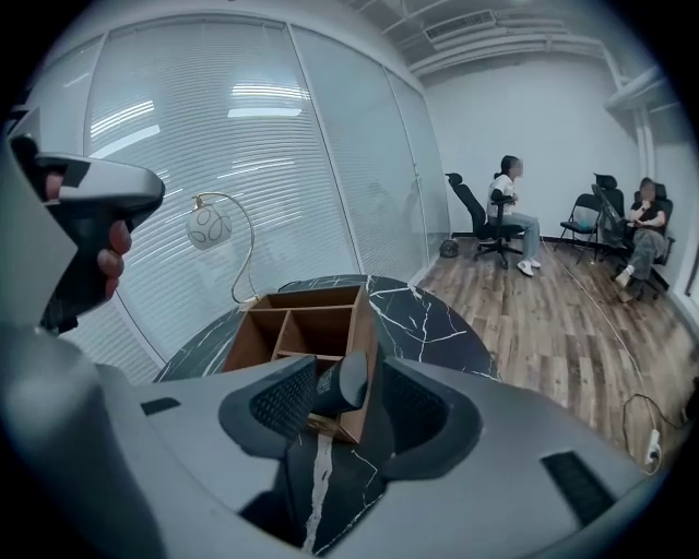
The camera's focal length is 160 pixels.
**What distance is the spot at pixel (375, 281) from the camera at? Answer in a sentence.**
The estimated depth of the spot at pixel (375, 281) from the camera is 18.4 inches.

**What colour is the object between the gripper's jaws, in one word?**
Black

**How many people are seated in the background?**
Two people

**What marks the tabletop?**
The dark tabletop has white marble-like veins.

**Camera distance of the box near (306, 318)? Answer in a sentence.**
The distance from the camera to the box near (306, 318) comes out to 8.1 inches.

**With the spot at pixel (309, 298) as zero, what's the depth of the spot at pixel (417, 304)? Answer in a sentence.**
The additional distance from the camera to the spot at pixel (417, 304), beyond the spot at pixel (309, 298), is 2.6 inches.

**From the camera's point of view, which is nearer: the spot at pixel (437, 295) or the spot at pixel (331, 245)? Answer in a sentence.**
Between the spot at pixel (437, 295) and the spot at pixel (331, 245), the lens is nearest to the spot at pixel (331, 245).

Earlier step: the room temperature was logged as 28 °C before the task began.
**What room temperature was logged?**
The logged room temperature was 28 °C.

